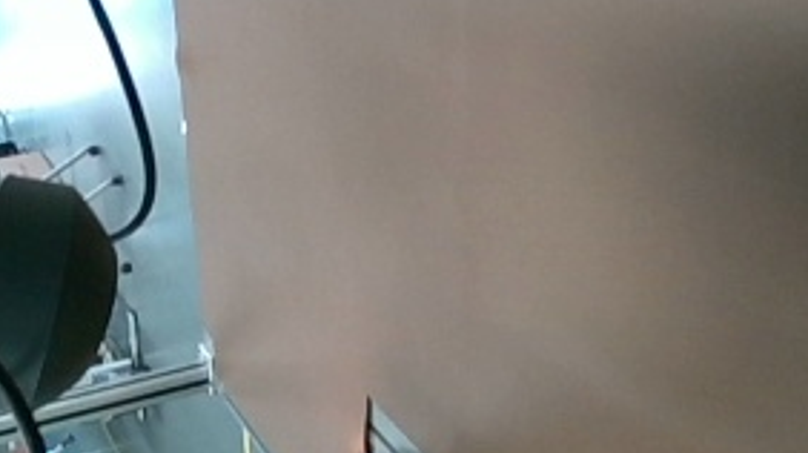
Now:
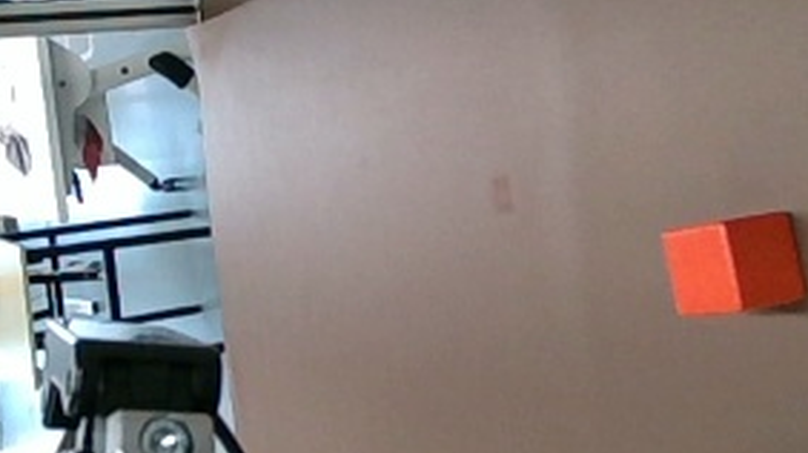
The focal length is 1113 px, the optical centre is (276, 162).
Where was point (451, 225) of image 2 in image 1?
out of view
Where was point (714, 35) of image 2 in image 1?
out of view
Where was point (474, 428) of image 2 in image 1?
out of view
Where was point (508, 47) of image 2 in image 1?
out of view
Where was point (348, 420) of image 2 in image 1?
out of view
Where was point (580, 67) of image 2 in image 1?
out of view
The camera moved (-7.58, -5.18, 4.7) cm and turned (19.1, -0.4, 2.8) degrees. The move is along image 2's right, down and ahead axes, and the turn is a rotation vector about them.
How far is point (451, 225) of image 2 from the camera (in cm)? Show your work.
Same point in image 1: out of view, so can't triangulate
Depth by eye ≈ 92.8 cm
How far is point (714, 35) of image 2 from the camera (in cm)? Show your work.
Same point in image 1: out of view, so can't triangulate
Depth by eye ≈ 63.7 cm
